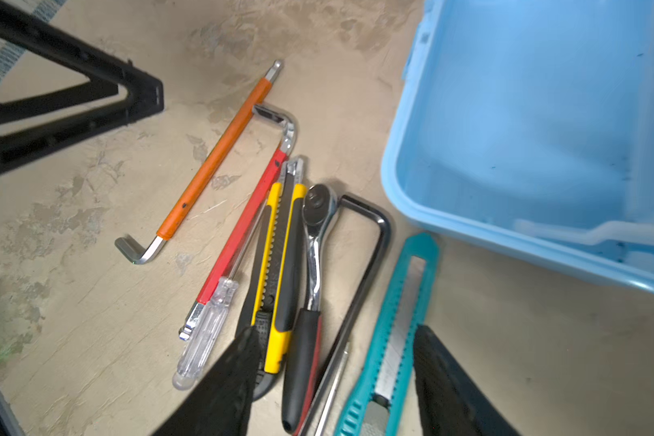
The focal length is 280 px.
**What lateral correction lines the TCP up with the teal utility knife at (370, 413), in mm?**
Probably 23 mm right.

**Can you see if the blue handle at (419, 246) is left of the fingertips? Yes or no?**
No.

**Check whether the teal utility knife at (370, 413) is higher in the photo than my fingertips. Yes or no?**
No.

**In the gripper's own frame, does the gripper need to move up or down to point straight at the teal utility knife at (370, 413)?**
Shift down.

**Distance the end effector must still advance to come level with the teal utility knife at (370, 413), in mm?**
29 mm in the pointing direction.

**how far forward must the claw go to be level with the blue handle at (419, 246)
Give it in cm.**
Around 8.9 cm forward.

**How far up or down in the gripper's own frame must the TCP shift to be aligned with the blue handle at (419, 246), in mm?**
It's 29 mm down.

